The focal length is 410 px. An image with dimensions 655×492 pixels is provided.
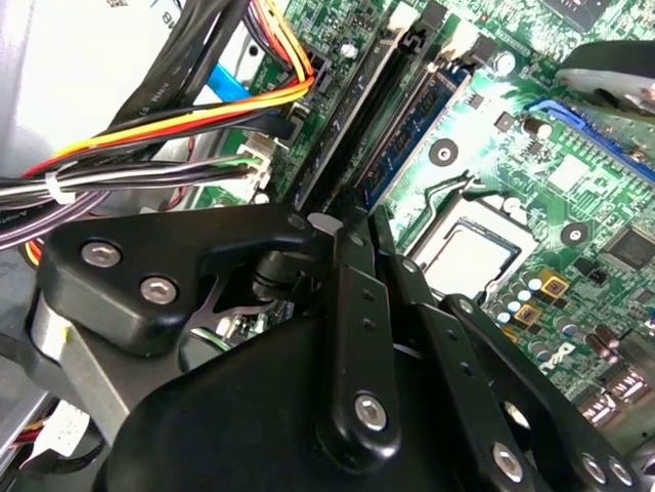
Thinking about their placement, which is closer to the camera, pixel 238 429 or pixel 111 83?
pixel 238 429

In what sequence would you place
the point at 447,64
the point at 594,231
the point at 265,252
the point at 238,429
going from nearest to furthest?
1. the point at 238,429
2. the point at 265,252
3. the point at 447,64
4. the point at 594,231

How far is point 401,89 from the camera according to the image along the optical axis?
0.153 m

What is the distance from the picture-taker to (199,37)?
9.6cm

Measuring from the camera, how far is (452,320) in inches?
4.15

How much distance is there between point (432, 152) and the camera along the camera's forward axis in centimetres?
16.6

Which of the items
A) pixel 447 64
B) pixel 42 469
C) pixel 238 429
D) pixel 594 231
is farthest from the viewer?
pixel 594 231

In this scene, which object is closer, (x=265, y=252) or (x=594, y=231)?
(x=265, y=252)

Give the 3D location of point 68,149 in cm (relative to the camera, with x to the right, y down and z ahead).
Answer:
(-7.3, -2.6, 11.3)

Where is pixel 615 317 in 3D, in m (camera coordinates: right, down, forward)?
(0.149, 0.038, 0.207)

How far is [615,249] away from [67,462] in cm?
26.0

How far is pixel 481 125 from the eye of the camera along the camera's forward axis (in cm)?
16.2

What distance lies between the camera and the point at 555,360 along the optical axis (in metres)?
0.220

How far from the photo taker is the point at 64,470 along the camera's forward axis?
17.0 centimetres

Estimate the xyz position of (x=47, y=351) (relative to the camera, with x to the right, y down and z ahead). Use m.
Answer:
(-0.054, 0.021, 0.078)

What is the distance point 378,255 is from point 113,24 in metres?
0.138

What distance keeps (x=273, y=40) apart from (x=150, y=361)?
8.8 centimetres

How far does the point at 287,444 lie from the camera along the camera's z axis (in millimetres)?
63

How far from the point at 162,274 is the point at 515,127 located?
5.77 inches

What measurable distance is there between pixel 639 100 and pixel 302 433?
11.9 cm

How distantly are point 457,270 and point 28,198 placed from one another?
6.45 inches

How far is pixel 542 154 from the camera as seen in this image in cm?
16.8

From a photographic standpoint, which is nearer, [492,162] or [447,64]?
[447,64]
